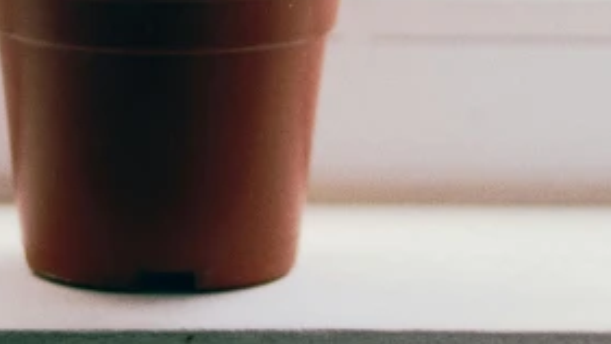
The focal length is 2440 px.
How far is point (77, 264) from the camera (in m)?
0.74
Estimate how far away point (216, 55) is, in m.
0.72
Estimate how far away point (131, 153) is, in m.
0.72
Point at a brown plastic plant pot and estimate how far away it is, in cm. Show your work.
Location: (161, 129)
Opposite edges: (9, 138), (314, 116)
Size in pixels = sqrt((314 - 9)^2 + (138 - 116)^2) = 306 px
Actual size ≈ 9.1 cm
Depth = focal length * actual size / size in pixels = 2440 * 9.1 / 306 = 72.6 cm
